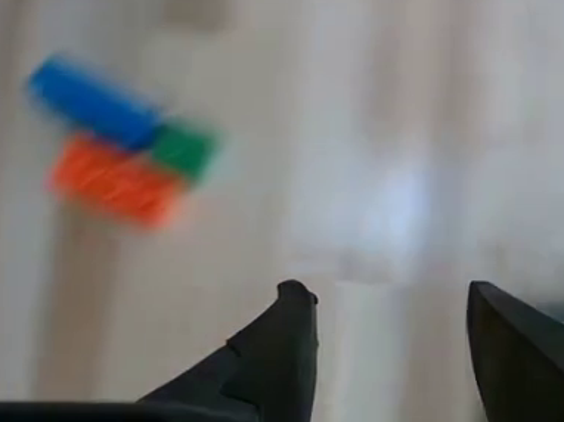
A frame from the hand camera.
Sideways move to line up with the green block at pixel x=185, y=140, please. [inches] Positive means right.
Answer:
-3.9
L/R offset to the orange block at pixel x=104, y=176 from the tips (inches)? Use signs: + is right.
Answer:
-5.6
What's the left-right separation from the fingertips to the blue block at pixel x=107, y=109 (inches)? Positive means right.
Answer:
-5.4
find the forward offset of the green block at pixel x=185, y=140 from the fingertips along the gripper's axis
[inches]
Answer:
6.9
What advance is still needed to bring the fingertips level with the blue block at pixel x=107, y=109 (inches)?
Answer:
6.5
